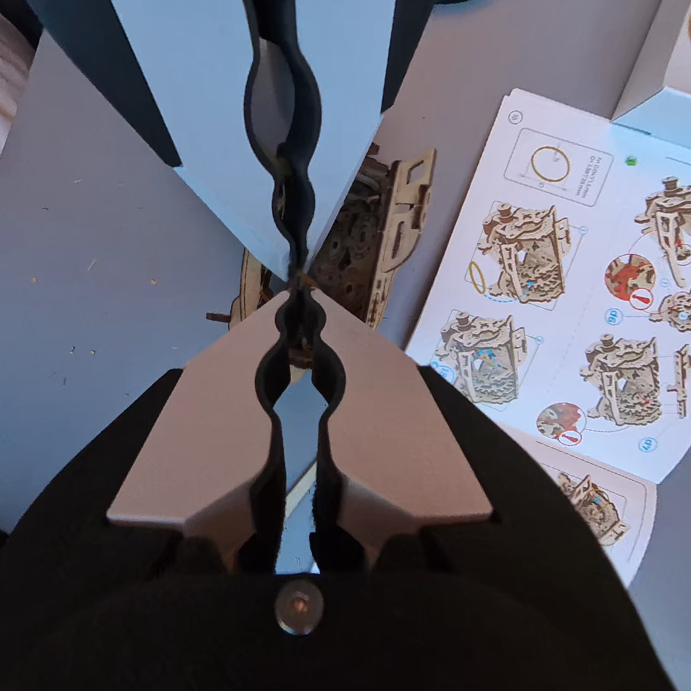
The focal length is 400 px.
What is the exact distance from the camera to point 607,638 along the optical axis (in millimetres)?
56

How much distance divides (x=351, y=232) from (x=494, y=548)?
0.123 m

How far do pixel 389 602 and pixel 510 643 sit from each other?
0.046ft

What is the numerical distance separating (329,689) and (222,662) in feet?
0.040

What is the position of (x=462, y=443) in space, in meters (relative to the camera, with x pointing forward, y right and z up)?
(0.080, 0.021, -0.018)

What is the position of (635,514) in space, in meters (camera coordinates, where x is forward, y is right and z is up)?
(0.220, 0.141, -0.082)

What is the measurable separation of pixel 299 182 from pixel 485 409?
15.2 cm

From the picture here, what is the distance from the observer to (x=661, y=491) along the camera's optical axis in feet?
0.740

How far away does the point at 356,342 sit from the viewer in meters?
0.106

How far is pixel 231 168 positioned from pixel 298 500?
7.35 inches

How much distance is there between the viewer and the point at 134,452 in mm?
72

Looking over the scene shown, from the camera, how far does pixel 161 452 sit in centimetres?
7.3

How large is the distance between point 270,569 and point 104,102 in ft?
0.908

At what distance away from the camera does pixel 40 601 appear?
52 millimetres

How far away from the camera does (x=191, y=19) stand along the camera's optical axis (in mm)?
76

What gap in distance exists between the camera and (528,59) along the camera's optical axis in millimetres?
195

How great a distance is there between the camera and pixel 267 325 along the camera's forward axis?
110 millimetres

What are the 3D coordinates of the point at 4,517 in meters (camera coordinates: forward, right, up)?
(0.237, -0.216, -0.107)
